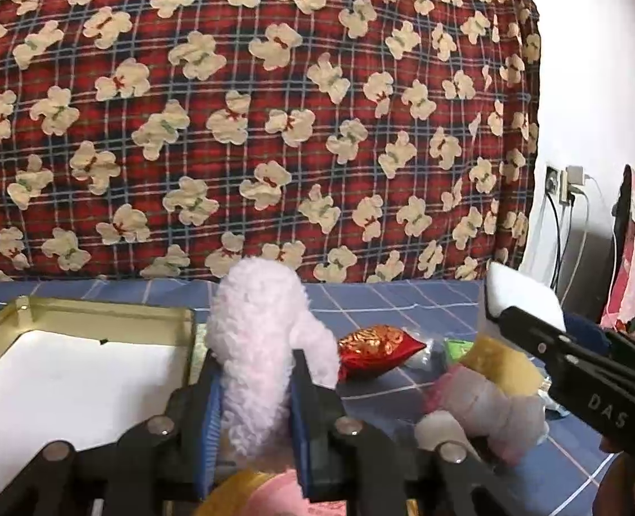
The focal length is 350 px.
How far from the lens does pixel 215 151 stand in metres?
0.442

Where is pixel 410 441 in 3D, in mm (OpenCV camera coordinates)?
(78, 139, 234)

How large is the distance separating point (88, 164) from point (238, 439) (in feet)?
1.430

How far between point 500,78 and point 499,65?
0.031m

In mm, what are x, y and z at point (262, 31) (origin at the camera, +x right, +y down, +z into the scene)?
(-63, -319, 405)

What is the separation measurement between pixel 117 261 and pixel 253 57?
35.2cm

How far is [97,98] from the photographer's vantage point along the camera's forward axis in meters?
0.348

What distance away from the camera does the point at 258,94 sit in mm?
439

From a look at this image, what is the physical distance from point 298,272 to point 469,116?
17.55 inches

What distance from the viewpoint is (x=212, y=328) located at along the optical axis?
0.108 metres

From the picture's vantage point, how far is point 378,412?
0.868 feet

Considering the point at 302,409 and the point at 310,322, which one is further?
the point at 310,322

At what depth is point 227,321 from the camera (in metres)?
0.106

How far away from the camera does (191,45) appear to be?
37.7 centimetres

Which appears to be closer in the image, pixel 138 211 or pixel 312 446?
pixel 312 446

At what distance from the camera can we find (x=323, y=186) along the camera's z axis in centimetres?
53.3

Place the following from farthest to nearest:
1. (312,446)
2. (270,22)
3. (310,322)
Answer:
(270,22)
(310,322)
(312,446)

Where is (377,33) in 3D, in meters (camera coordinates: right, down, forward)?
(0.118, -0.374, 0.486)

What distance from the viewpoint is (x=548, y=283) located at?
83.4 centimetres

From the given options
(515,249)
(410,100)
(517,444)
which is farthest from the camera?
(515,249)

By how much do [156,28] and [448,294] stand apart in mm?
631

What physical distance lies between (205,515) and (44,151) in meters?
0.470

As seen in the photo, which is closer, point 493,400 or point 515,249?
point 493,400
